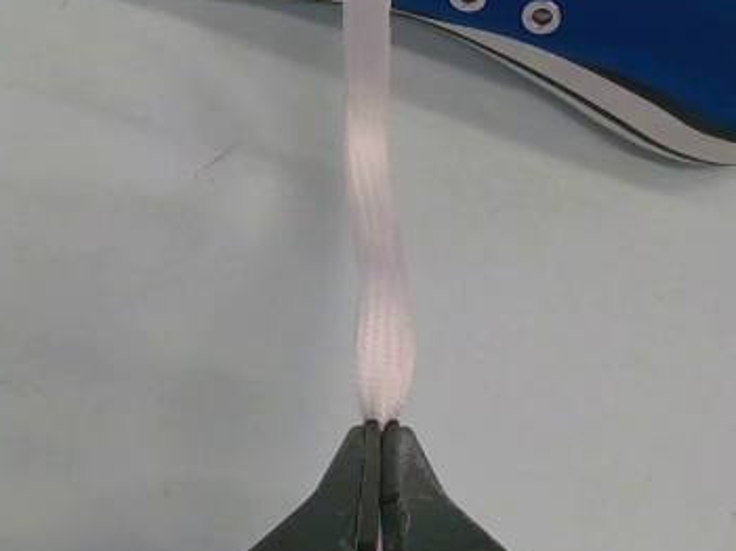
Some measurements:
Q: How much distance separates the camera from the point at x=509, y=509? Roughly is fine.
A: 9 in
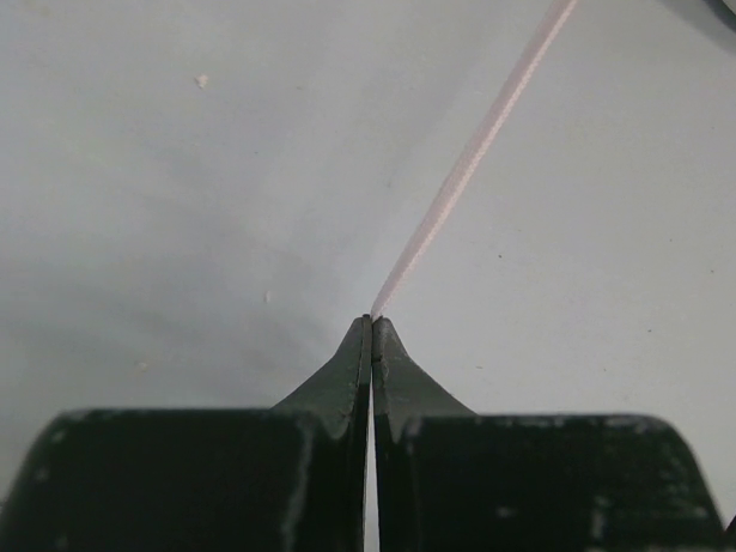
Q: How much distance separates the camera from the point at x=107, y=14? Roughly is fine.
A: 7 in
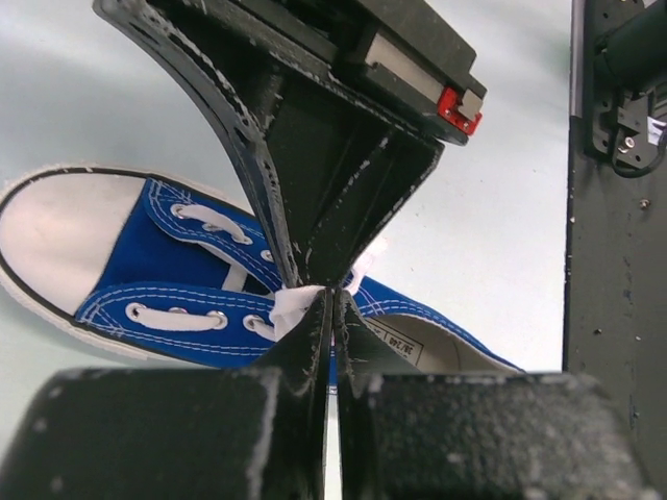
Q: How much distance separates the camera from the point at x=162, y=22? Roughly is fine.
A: 3 in
